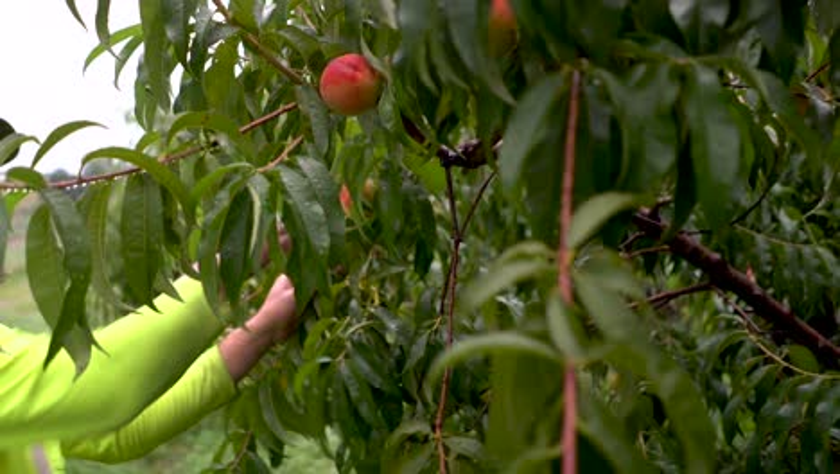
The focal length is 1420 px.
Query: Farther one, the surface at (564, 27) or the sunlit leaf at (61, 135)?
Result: sunlit leaf at (61, 135)
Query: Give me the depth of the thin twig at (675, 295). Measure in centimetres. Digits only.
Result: 183.6
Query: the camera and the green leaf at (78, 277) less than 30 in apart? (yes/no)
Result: no
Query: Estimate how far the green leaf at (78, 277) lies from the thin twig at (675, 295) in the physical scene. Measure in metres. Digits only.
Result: 0.866
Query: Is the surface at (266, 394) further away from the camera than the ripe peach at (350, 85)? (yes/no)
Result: yes
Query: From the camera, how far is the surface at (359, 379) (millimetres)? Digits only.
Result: 1718
